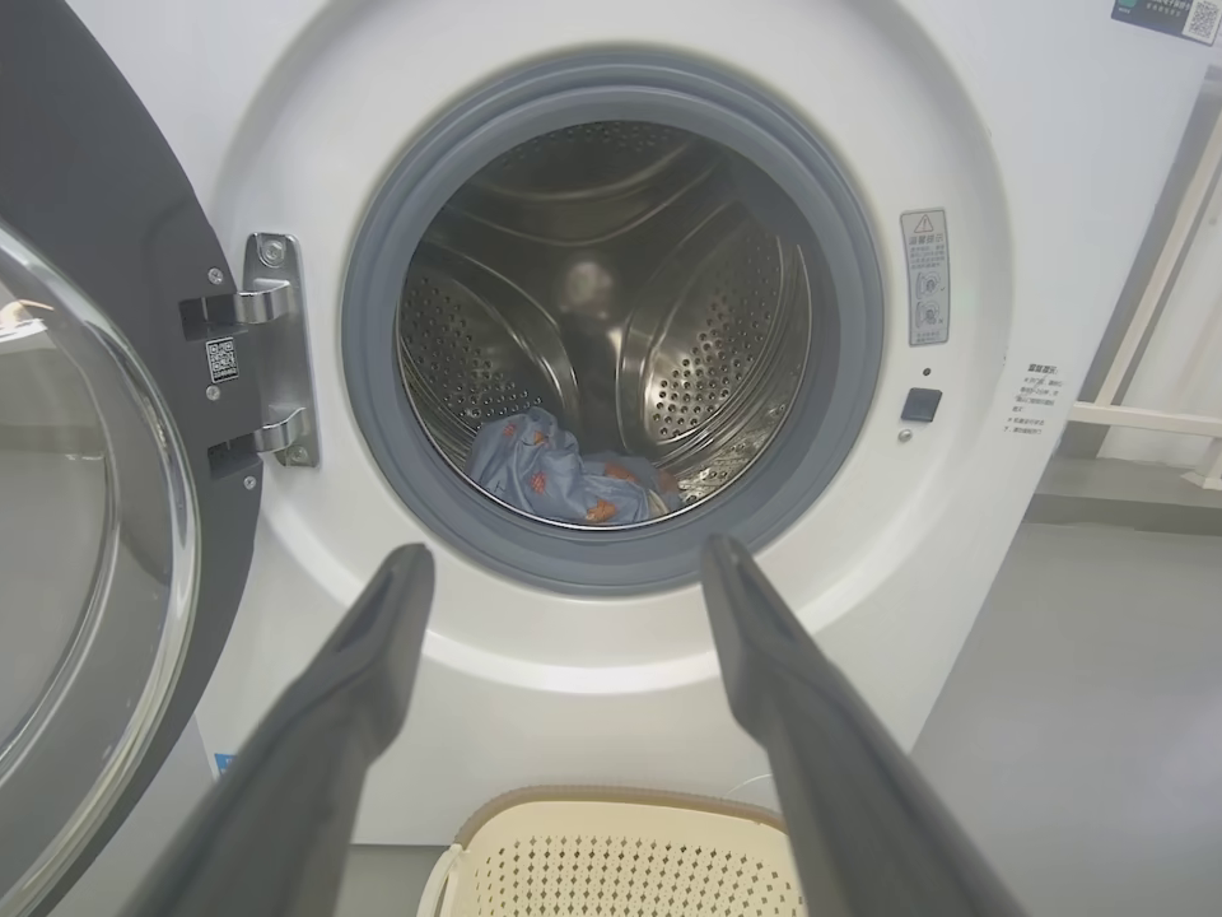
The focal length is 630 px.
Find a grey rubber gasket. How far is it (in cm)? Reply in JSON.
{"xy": [661, 87], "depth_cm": 31.6}
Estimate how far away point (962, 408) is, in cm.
39.7
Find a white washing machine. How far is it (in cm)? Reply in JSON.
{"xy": [807, 240], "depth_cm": 36.2}
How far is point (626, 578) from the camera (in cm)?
45.7
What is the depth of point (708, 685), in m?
0.473
